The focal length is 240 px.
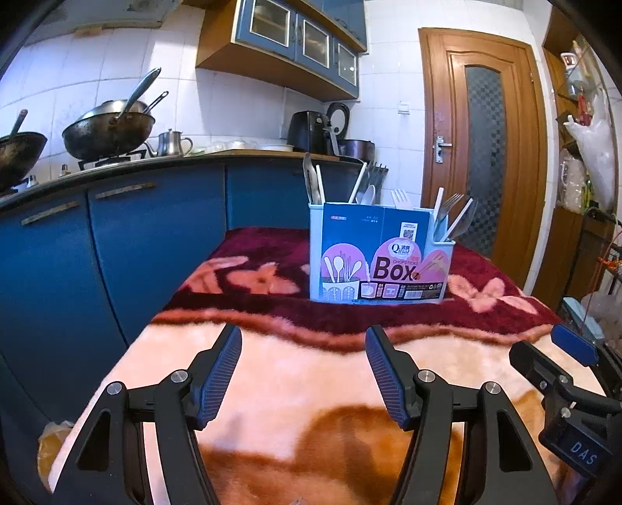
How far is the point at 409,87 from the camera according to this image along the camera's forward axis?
1.163 m

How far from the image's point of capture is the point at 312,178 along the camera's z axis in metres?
0.294

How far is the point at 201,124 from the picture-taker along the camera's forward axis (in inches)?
36.57

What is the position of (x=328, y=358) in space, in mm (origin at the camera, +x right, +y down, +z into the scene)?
(19, 79, 195)

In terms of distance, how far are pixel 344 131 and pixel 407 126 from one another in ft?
1.504

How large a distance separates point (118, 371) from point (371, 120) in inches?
71.03

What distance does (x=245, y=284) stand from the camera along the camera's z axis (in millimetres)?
329

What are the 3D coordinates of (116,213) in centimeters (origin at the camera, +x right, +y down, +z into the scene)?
(-41.2, -11.3, 39.2)

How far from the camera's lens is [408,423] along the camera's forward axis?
0.060 meters

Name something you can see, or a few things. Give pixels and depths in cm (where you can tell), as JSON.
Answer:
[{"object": "wooden door", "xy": [486, 148], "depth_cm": 101.9}, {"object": "plastic bag", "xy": [595, 148]}, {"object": "blanket-covered table", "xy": [311, 373], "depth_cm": 17.9}]

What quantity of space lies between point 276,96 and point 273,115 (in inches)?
5.56

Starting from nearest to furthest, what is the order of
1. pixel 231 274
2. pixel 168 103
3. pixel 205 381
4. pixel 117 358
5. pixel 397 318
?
1. pixel 205 381
2. pixel 397 318
3. pixel 231 274
4. pixel 117 358
5. pixel 168 103

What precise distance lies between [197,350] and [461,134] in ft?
5.383

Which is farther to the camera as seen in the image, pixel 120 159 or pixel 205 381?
pixel 120 159

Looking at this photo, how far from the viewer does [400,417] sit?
0.065 metres

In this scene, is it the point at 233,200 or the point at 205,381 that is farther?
the point at 233,200

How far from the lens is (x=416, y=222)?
0.240 metres

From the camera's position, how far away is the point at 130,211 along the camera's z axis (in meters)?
0.419
